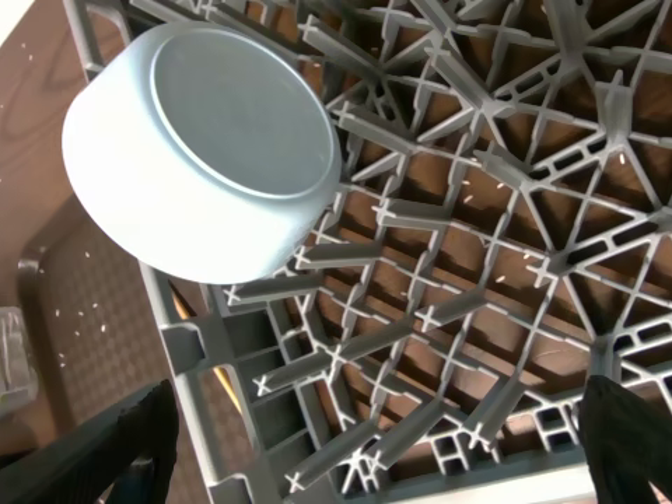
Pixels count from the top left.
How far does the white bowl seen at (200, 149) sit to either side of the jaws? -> For the fingers to line up with the white bowl seen at (200, 149), the hand should shift 2.6 inches to the left.
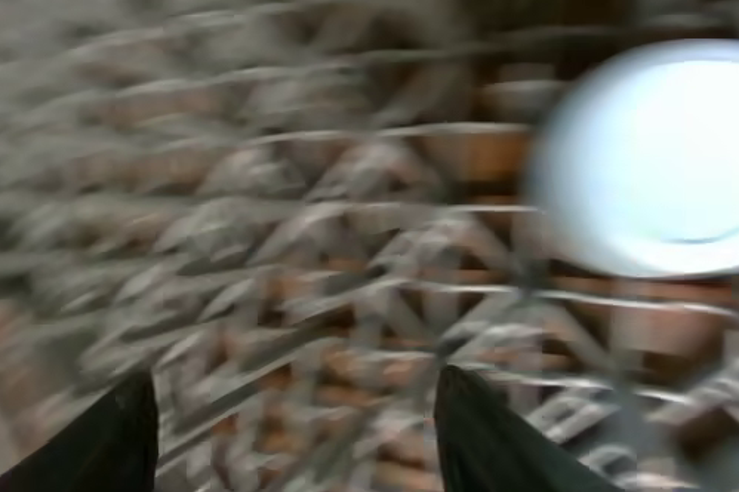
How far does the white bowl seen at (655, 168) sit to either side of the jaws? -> For the fingers to line up with the white bowl seen at (655, 168), the hand should shift 3.7 inches to the right.
